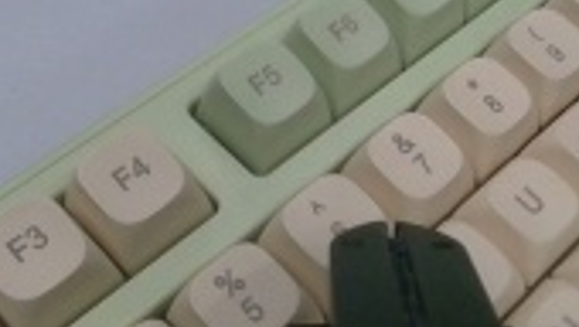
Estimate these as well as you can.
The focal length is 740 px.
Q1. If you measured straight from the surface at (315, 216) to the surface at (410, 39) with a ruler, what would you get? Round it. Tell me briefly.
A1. Roughly 5 centimetres.

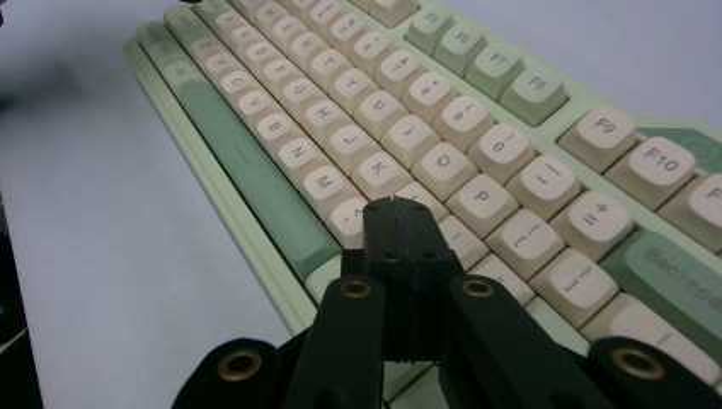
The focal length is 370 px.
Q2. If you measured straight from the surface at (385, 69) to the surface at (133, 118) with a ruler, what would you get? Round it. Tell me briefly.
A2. Roughly 16 centimetres.

